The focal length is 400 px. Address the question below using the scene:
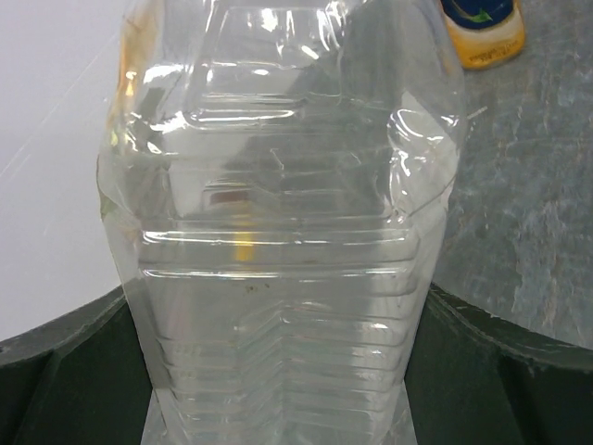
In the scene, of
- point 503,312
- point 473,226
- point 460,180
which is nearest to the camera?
point 503,312

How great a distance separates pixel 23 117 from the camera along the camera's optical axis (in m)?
0.480

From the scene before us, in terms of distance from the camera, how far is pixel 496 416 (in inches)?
2.99

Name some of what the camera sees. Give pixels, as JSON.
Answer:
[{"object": "clear bottle", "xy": [276, 233]}]

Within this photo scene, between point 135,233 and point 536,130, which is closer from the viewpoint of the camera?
point 135,233

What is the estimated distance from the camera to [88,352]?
83mm

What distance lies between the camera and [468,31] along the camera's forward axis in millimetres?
398

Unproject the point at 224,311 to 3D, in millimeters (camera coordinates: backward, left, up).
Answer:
(-92, 17, -21)

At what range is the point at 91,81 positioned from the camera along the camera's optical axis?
510mm

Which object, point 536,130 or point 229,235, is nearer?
point 229,235

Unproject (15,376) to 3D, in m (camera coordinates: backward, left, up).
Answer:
(-0.061, 0.044, -0.024)

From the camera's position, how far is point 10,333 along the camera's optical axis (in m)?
0.546

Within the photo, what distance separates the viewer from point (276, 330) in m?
0.094

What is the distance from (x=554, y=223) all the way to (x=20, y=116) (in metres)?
0.577

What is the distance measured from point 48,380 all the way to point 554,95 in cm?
43.3

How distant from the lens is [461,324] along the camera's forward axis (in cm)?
9.1

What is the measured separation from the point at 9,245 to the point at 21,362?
1.830ft

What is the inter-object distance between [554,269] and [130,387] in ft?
0.990
